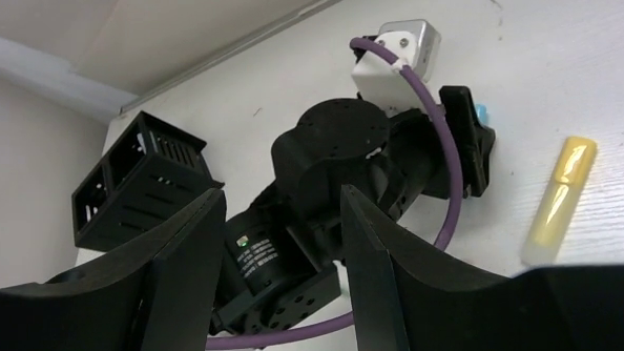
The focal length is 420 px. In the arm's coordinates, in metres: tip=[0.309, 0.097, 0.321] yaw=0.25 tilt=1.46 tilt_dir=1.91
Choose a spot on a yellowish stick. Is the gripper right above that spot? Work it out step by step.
Yellowish stick: pixel (558, 200)
Spot straight below the gripper: (505, 309)
Error right in the image ≈ 0.066 m
Error up in the image ≈ 0.078 m
Image right, in the arm's axes = (cos(yaw), sin(yaw)) = (cos(0.25), sin(0.25)) = (0.969, 0.247)
Image up, in the arm's axes = (-sin(yaw), cos(yaw)) = (-0.247, 0.969)
Move = error right × image right + error up × image up = 0.066 × (0.969, 0.247) + 0.078 × (-0.247, 0.969) = (0.045, 0.092) m
New position = tip + move = (0.309, 0.097) + (0.045, 0.092) = (0.354, 0.189) m
Length of the move = √(0.045² + 0.092²) = 0.102 m
Lined up (within 0.02 m)? 0.102 ≥ 0.02, so no
